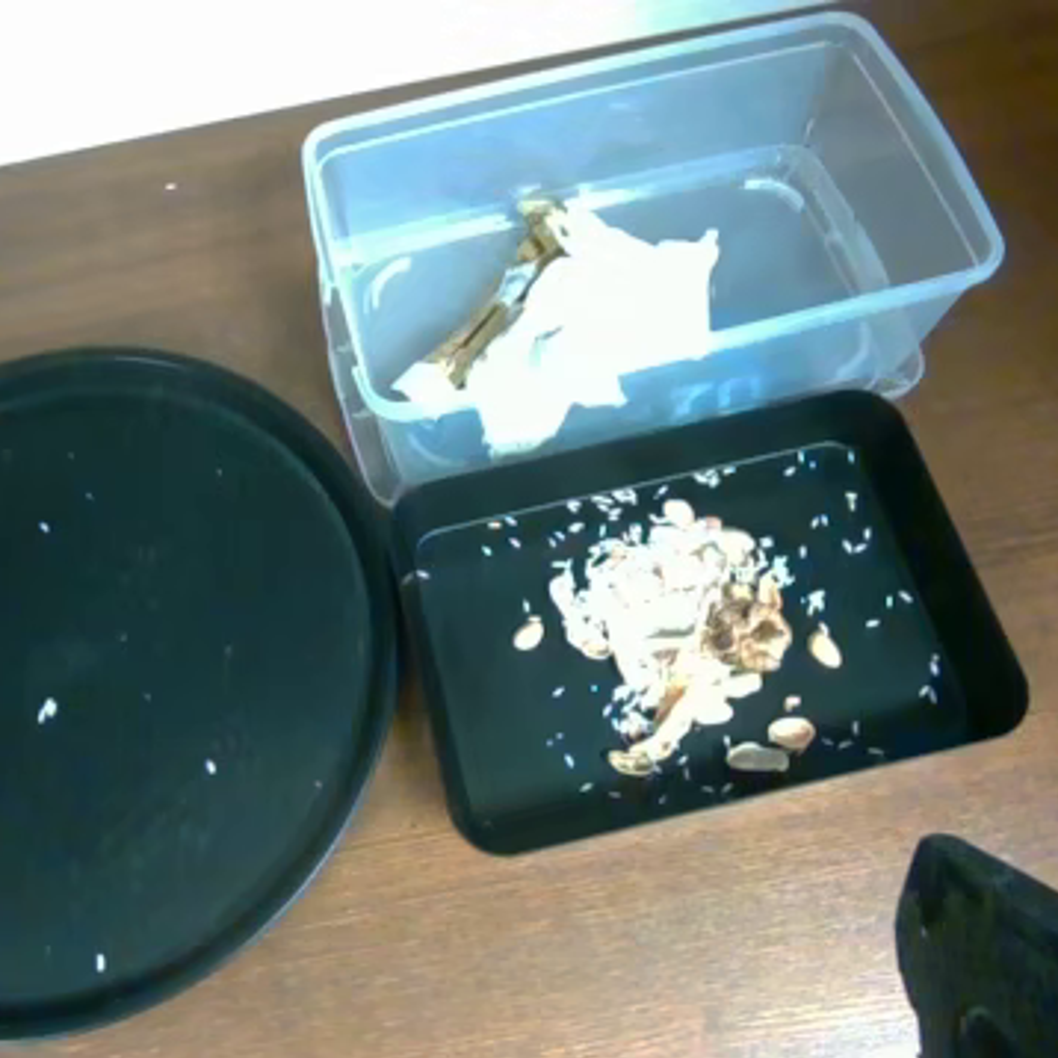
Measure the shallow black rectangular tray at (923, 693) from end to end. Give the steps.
Actual size ~ 27.3 cm
Opposite edges: (422, 681), (962, 550)
Apparent size = sqrt((962 - 422)**2 + (681 - 550)**2) = 556 px
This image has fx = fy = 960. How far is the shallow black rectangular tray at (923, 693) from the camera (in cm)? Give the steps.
Distance from the camera = focal length * actual size / apparent size = 960 * 27.3 / 556 = 47.1 cm
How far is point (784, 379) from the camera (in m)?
0.503
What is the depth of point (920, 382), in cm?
54.3
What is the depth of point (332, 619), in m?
0.504
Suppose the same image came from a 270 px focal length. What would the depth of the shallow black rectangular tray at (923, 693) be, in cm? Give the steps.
Distance from the camera = focal length * actual size / apparent size = 270 * 27.3 / 556 = 13.3 cm
